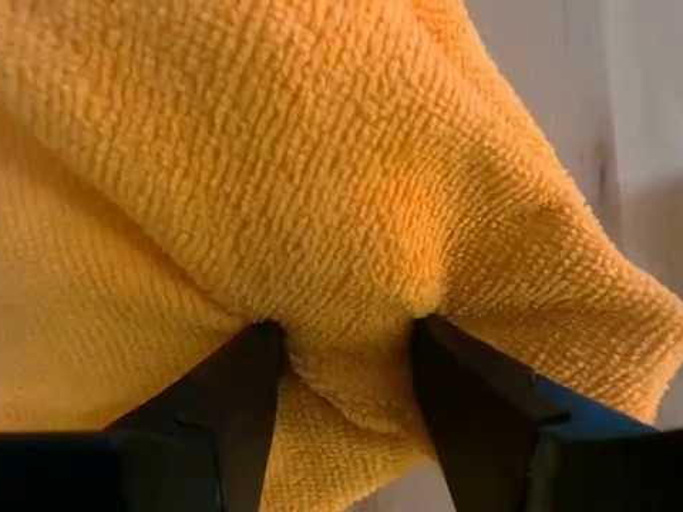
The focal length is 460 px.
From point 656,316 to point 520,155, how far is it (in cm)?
4.3

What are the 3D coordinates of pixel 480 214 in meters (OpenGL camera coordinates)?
(0.028, 0.009, -0.097)

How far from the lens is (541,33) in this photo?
0.100 m

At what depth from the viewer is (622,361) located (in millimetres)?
98

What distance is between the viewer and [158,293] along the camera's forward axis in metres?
0.090

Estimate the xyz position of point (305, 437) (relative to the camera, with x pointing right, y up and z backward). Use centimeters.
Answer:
(-0.9, -4.3, -10.8)

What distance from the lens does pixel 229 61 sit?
2.93 inches

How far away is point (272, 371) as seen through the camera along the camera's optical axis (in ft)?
0.288

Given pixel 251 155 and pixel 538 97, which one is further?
pixel 538 97

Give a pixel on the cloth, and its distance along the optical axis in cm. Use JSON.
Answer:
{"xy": [340, 342], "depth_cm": 10.0}

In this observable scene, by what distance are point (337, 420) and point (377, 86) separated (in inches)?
2.89

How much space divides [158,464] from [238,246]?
52 mm

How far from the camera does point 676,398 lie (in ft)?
0.415

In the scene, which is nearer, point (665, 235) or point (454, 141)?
point (454, 141)

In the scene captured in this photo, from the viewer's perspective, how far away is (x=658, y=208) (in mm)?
113

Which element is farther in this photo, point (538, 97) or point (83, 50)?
point (538, 97)

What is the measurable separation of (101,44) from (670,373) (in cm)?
12.7

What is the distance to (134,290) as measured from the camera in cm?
8.8
